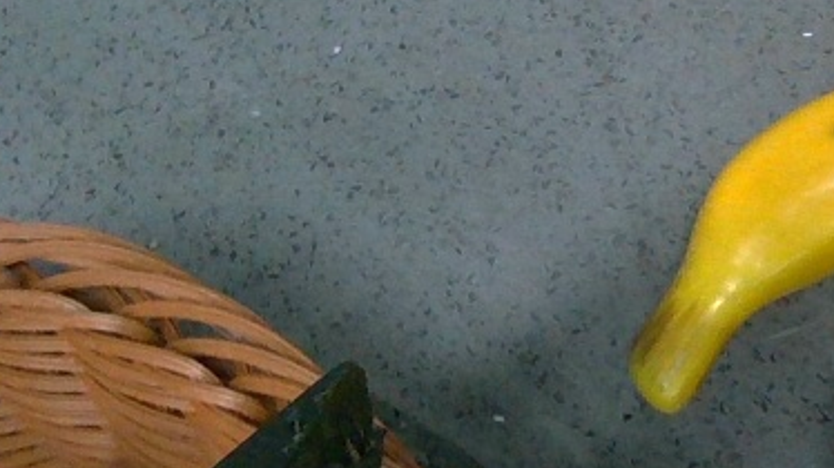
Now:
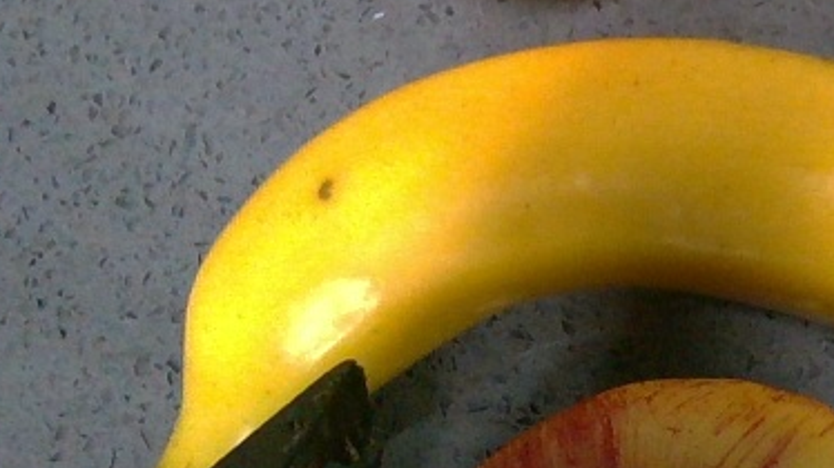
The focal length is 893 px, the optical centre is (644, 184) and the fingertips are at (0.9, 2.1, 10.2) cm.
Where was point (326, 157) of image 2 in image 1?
out of view
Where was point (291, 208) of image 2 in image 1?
[814, 138]
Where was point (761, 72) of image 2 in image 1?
out of view
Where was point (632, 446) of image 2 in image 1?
out of view
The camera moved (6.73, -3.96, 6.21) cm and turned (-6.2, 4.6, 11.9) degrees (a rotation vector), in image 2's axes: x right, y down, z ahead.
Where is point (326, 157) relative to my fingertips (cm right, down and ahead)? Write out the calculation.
In image 1: out of view, so can't triangulate
Depth ≈ 13.2 cm
Right of the camera = (x - centre x) * depth / focal length = (326 - 644) * 13.2 / 893 = -4.7 cm
Down from the camera = (y - centre y) * depth / focal length = (157 - 184) * 13.2 / 893 = -0.4 cm
Offset = (right, down, depth) - fingertips = (-4.7, -0.4, 13.2) - (0.9, 2.1, 10.2) = (-5.6, -2.5, 3.0) cm
Is that point where the fingertips would close? no
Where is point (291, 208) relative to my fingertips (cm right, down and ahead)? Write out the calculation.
In image 1: (814, 138)
Lens distortion: small
Without the rotation = (814, 138) rotated by (6.2, -4.6, -11.9) degrees = (720, 15)
Disparity in x = 720 - 291 = 429 px
Pixels from centre = 720 - 644 = 76 px
Depth = (focal length * move right - pixels from centre * move ahead) / disparity = (893 * 6.73 - 76 * 6.21) / 429 = (6009.89 - 471.96) / 429 = 5537.93 / 429 = 12.9 cm
Right of the camera = (x - centre x) * depth / focal length = (291 - 644) * 12.9 / 893 = -5.1 cm
Down from the camera = (y - centre y) * depth / focal length = (208 - 184) * 12.9 / 893 = 0.3 cm
Offset = (right, down, depth) - fingertips = (-5.1, 0.3, 12.9) - (0.9, 2.1, 10.2) = (-6.0, -1.8, 2.7) cm
Is that point where the fingertips would close? no
